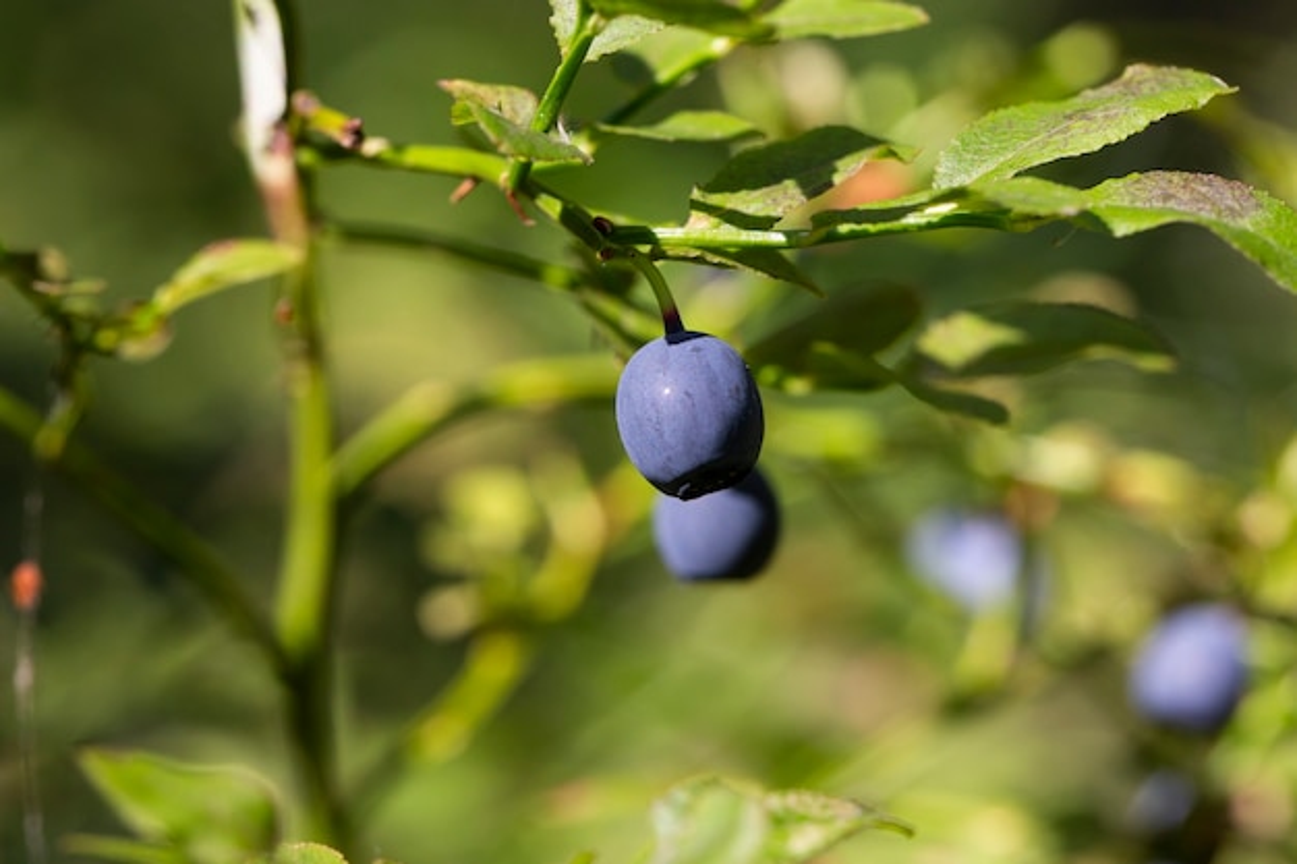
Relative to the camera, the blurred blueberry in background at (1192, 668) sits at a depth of 0.18 meters.
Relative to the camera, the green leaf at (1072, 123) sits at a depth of 0.12 meters.
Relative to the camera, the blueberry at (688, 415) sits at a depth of 0.12 meters.
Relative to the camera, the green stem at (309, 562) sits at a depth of 0.15 meters.
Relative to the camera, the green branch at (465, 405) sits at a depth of 0.15 meters.
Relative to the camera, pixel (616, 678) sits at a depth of 0.21 meters.
